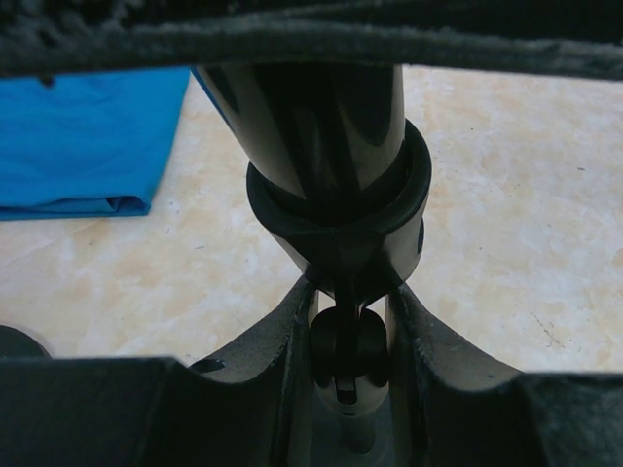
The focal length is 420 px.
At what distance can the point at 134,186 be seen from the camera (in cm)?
34.9

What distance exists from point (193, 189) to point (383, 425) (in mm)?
249

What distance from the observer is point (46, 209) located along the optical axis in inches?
14.02

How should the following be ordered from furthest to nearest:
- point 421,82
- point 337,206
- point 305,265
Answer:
point 421,82 → point 305,265 → point 337,206

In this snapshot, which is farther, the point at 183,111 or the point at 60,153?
the point at 183,111

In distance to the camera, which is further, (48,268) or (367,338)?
(48,268)

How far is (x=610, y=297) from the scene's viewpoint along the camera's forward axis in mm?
301

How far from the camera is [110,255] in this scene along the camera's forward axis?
1.104 feet

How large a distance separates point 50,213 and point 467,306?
1.109 ft

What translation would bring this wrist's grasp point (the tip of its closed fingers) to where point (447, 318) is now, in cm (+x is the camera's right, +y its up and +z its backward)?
(8.3, -4.2, -14.7)

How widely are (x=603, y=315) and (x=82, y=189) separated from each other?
413 millimetres

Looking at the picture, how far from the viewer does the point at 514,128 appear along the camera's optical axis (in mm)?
430

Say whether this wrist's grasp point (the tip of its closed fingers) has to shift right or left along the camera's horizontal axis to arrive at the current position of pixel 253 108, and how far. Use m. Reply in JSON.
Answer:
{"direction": "left", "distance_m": 0.023}

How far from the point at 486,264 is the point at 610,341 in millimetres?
102

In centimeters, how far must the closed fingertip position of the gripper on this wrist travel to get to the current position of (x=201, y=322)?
18.0

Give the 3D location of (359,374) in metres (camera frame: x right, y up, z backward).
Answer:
(0.013, -0.039, -0.114)

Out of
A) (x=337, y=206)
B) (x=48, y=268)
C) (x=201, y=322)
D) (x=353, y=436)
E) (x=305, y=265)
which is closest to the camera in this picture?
(x=337, y=206)

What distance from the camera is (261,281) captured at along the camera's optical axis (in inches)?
12.56

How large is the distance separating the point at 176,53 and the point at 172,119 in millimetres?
413

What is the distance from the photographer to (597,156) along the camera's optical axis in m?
0.402

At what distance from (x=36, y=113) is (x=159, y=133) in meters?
0.117

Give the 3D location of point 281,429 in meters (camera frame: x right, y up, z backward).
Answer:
(-0.004, -0.030, -0.065)

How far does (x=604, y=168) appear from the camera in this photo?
39.1 cm

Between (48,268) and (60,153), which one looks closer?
(48,268)

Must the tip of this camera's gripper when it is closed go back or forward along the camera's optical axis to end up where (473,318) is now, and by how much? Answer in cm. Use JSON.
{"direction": "forward", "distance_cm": 14.6}

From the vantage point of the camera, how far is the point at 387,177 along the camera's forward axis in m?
0.081

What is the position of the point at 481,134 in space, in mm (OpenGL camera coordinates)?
(178, 104, -424)
